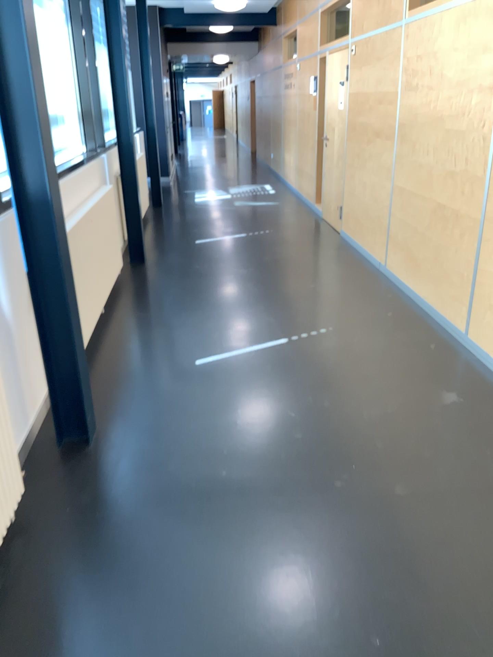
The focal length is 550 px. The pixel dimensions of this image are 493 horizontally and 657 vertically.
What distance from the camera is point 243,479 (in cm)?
240

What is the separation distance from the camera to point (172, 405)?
3002 millimetres

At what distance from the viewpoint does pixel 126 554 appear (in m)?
2.01

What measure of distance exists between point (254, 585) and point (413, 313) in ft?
9.49

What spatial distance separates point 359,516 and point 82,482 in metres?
1.18

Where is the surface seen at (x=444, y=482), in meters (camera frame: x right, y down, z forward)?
(0.85, 0.69, 2.36)

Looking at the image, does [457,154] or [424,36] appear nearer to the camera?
[457,154]

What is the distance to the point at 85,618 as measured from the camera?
176cm

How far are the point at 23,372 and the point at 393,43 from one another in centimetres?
390

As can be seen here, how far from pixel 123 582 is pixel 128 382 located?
148 centimetres

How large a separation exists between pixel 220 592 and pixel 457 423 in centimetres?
154

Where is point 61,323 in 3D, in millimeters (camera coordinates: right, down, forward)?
(-808, 9, 2424)

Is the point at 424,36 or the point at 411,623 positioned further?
the point at 424,36

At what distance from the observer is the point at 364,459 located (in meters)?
2.53

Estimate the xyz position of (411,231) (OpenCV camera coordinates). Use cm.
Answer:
(132, -72, 438)

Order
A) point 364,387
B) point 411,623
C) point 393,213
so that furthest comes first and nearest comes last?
point 393,213
point 364,387
point 411,623

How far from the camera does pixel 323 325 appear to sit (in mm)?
4051

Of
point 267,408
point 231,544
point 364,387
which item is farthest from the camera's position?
point 364,387

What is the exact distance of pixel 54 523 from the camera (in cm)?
217

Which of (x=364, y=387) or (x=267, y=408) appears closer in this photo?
(x=267, y=408)

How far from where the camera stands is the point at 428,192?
157 inches

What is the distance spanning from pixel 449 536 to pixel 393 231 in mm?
3172

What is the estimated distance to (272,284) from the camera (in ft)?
16.4
